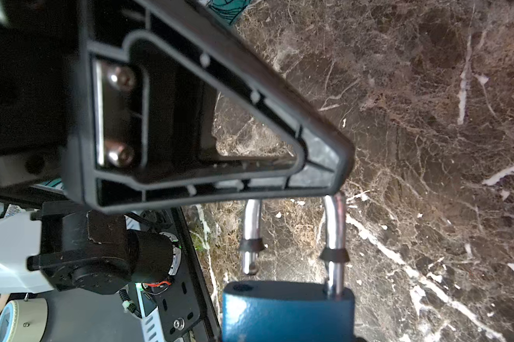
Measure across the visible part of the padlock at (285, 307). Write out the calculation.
True span ~ 4.2 cm
Opposite edges: (223, 307), (354, 307)
Span in the image = 354 - 223 = 131 px
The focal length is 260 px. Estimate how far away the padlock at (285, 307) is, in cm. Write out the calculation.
Depth = focal length * true span / span in the image = 260 * 4.2 / 131 = 8.3 cm
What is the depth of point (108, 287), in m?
0.282
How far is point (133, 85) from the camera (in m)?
0.076
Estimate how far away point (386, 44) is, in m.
0.288
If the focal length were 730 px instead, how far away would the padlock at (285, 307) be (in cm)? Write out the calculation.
Depth = focal length * true span / span in the image = 730 * 4.2 / 131 = 23.4 cm
